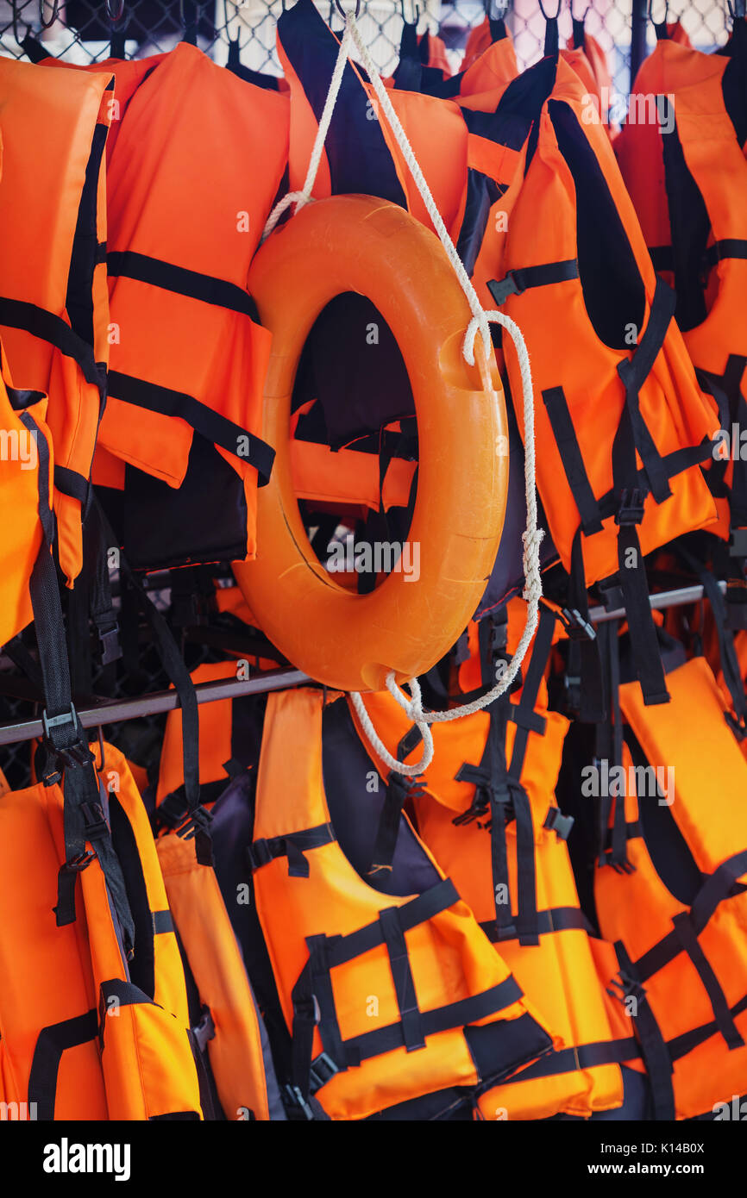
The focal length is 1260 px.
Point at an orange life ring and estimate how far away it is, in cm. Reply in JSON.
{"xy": [446, 447], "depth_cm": 145.8}
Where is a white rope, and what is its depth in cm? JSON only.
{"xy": [467, 349], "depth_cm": 143.1}
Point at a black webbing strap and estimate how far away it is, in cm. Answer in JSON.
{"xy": [68, 732], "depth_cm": 159.9}
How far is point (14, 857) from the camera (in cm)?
171.7
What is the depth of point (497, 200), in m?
1.82
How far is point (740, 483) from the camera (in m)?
2.04
